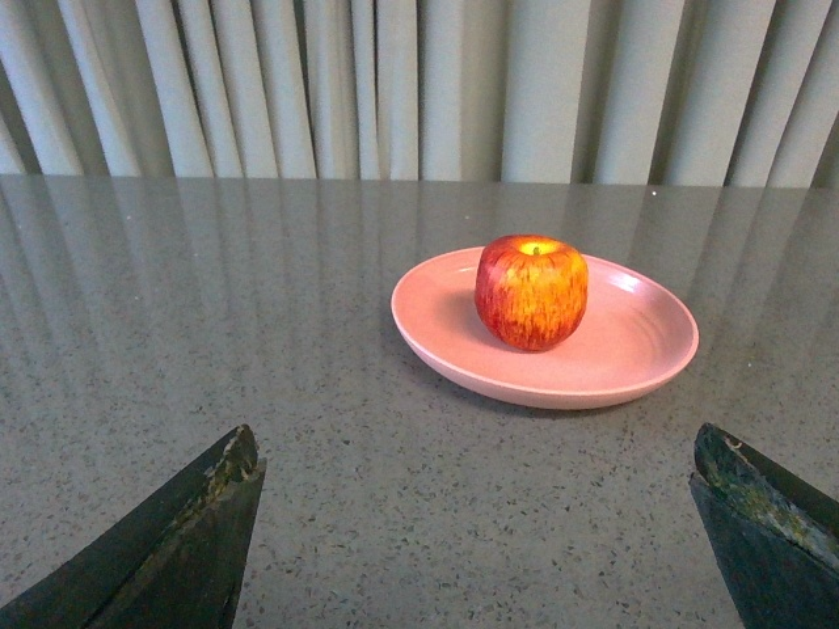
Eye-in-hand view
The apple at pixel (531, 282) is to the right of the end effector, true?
yes
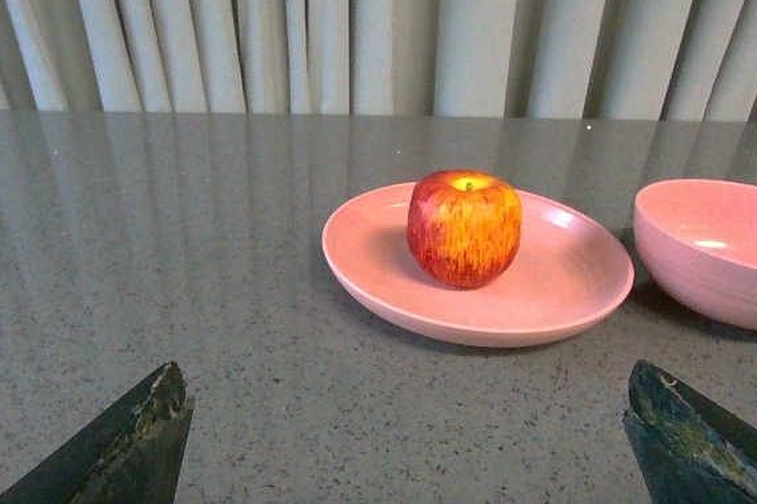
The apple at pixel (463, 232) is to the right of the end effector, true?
yes
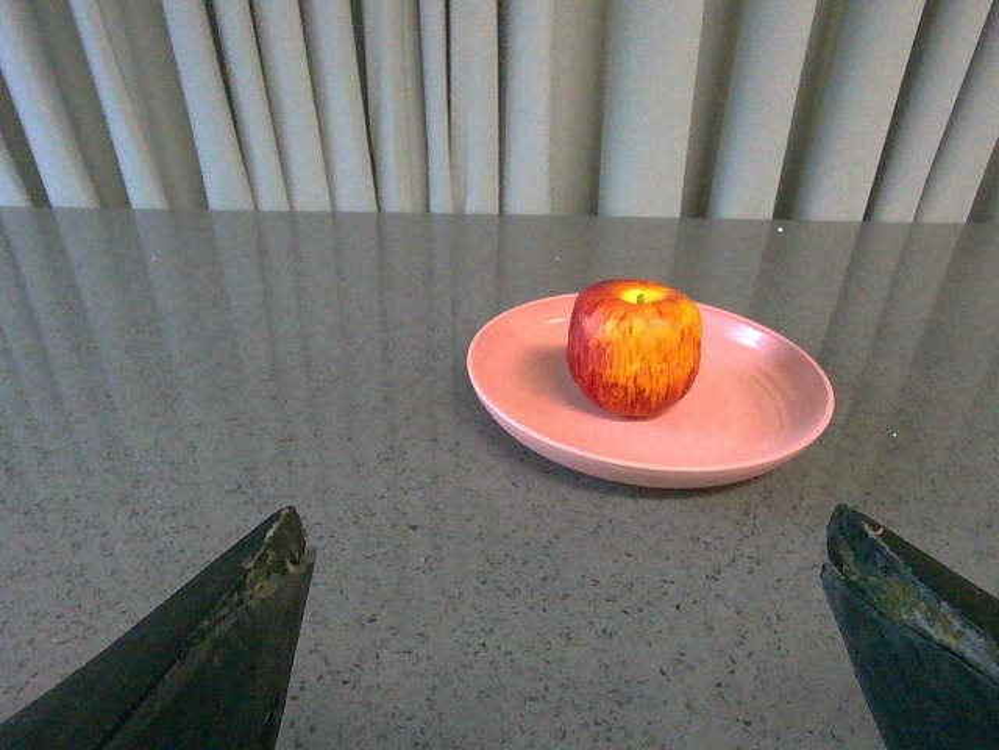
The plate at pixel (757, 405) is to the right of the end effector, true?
yes
